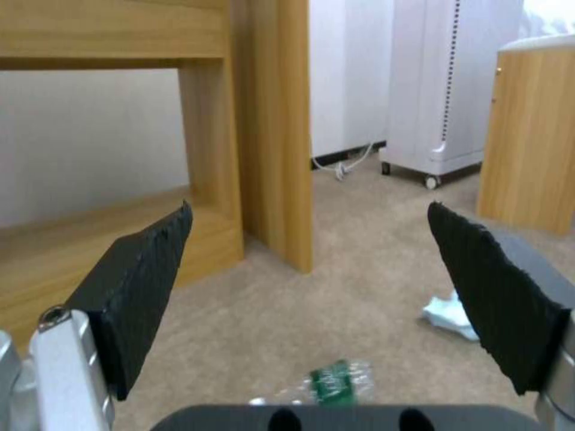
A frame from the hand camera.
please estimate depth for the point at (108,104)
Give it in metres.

0.836 metres

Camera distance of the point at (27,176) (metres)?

0.762 metres

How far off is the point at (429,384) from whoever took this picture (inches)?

14.7 inches

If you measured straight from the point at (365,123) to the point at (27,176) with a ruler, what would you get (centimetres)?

131.9 centimetres

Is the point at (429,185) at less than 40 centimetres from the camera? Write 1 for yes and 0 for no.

0

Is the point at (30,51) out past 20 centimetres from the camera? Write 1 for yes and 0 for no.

1

